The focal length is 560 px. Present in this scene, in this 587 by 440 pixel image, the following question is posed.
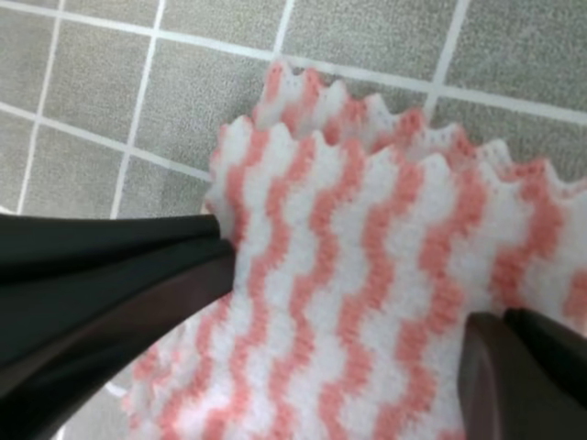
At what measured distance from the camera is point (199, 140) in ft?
0.568

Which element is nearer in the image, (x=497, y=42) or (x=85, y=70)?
(x=497, y=42)

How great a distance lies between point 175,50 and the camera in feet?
0.583

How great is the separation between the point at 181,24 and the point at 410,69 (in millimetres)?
77

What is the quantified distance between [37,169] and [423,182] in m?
0.151

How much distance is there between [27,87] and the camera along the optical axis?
0.699 ft

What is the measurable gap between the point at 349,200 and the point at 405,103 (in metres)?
0.029

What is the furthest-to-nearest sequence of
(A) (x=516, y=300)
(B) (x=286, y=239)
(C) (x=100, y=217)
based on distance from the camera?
(C) (x=100, y=217) > (B) (x=286, y=239) > (A) (x=516, y=300)

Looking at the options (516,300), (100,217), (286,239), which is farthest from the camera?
(100,217)

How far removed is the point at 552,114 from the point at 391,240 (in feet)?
0.148

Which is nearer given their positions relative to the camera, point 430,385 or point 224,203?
point 430,385

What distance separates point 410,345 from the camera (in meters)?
0.127

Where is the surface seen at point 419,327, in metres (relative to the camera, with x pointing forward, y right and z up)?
(0.125, 0.030, -0.020)

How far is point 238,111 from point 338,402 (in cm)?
8.8

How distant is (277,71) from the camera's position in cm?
15.9

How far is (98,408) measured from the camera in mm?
194

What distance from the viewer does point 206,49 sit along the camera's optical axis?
0.172 metres

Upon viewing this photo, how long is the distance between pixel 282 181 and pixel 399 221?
38 mm

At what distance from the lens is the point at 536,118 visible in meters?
0.127

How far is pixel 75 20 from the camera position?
200 millimetres

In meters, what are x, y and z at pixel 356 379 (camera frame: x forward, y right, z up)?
(0.135, 0.017, -0.035)

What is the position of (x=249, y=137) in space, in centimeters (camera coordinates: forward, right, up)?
(15.8, -1.0, 2.8)

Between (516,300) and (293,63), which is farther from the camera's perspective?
(293,63)
